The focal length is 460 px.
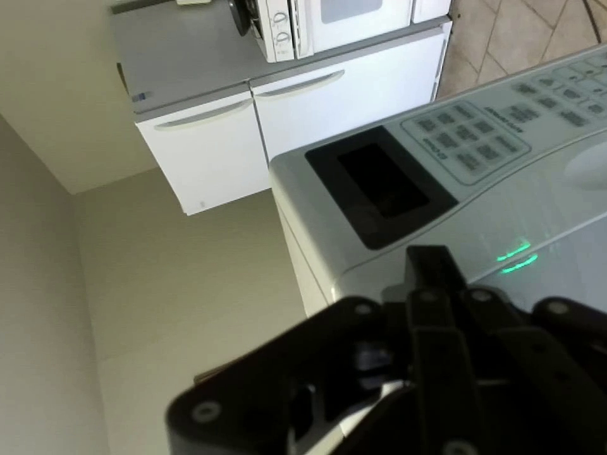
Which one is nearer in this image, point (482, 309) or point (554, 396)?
point (554, 396)

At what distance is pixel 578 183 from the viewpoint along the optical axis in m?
0.21

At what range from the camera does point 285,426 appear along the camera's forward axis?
87 millimetres

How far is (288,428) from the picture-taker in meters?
0.09

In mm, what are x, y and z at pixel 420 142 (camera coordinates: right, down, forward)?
(62, -45, 242)

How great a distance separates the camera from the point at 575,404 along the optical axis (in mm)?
75

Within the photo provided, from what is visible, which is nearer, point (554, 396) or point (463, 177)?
point (554, 396)

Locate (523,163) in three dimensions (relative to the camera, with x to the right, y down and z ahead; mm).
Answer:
(107, -31, 219)

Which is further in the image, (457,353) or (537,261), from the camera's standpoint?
(537,261)

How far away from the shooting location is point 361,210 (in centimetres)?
21.6

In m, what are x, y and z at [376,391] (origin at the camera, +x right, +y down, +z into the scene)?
(0.019, 0.044, 0.122)

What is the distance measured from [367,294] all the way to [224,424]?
4.27 inches

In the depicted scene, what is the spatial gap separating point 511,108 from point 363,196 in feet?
0.34

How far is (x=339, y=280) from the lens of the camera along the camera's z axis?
0.633ft

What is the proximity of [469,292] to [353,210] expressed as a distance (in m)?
0.10

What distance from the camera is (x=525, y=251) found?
0.606ft

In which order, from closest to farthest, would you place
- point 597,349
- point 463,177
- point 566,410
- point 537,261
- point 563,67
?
point 566,410
point 597,349
point 537,261
point 463,177
point 563,67

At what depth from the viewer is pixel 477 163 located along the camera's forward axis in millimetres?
224

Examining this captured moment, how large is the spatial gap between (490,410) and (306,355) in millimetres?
39

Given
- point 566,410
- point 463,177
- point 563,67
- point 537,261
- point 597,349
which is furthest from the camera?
point 563,67

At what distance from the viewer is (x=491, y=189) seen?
0.21m

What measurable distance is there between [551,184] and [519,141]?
0.03 meters

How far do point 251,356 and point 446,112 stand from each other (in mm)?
202
